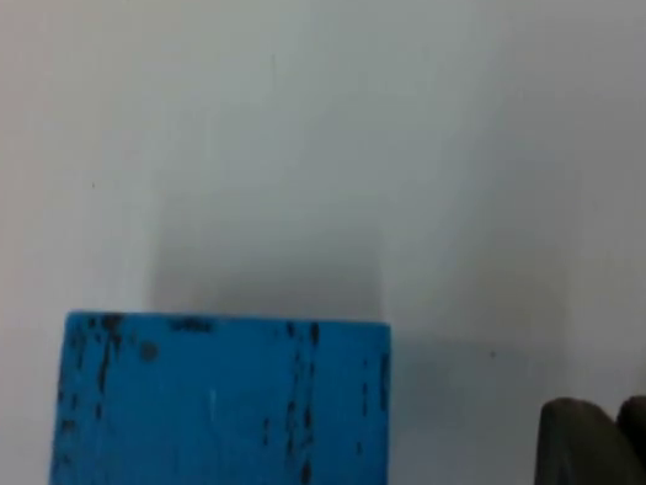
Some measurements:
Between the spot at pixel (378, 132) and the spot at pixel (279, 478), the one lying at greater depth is the spot at pixel (378, 132).
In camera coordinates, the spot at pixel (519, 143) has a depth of 0.17 meters.
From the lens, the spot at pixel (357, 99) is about 0.18 meters away.
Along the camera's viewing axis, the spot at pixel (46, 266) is 0.17 meters out.
